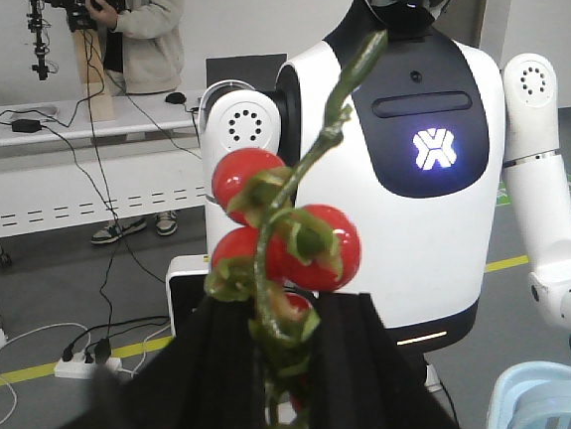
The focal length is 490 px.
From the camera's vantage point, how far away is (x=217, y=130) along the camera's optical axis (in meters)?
0.609

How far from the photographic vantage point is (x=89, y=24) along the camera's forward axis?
2.031m

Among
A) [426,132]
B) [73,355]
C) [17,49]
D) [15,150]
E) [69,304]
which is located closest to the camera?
[426,132]

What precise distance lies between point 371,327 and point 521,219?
713 millimetres

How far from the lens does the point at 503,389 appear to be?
443 millimetres

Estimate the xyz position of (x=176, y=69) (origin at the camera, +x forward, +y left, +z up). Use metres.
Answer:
(2.363, 0.531, 0.707)

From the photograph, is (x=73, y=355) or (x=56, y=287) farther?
(x=56, y=287)

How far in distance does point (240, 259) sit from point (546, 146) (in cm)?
73.1

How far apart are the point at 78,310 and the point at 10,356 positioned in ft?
1.012

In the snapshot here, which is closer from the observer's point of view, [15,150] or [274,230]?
[274,230]

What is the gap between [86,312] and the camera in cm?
212.8

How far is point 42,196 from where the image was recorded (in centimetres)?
199.2

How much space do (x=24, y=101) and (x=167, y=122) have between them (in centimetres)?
164.5

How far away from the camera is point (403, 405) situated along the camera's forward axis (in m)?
0.085

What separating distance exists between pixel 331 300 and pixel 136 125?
6.239ft

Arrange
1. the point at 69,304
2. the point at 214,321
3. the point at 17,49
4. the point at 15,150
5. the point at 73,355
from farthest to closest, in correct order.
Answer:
the point at 17,49
the point at 69,304
the point at 15,150
the point at 73,355
the point at 214,321

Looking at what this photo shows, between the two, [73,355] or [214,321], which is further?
[73,355]

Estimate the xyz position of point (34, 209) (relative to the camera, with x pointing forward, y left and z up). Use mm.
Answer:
(2000, 1017, 23)

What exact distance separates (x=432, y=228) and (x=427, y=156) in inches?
3.76

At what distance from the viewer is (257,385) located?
91mm

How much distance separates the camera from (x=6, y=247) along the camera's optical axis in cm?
262.6

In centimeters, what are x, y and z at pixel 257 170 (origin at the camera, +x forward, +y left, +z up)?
(12.6, 0.7, 1.1)

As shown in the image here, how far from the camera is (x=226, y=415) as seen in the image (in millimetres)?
83
